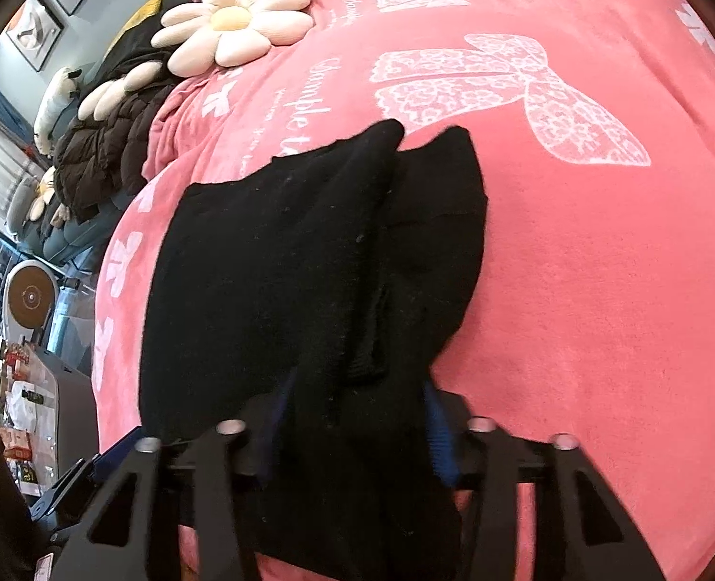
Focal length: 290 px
Report the point-to-point distance between pixel column 386, row 415 and pixel column 366, row 465. (Unit: meters)

Estimated: 0.022 meters.

How far is pixel column 254, row 297 to pixel column 197, row 105? (Unit: meters)

Estimated: 0.694 meters.

What's the z-distance of pixel column 197, row 105 from the camera? (Unit: meters)

Estimated at 0.533 meters.

What is the direct line distance between pixel column 308, row 147 and pixel column 303, row 337? (Unit: meters)

Around 0.182 meters.

Distance of pixel column 386, row 415 from the lens? (Unit: meters)

I'd say 0.098 meters.

the depth at pixel column 366, row 465? (Unit: meters)

About 0.096 meters from the camera.

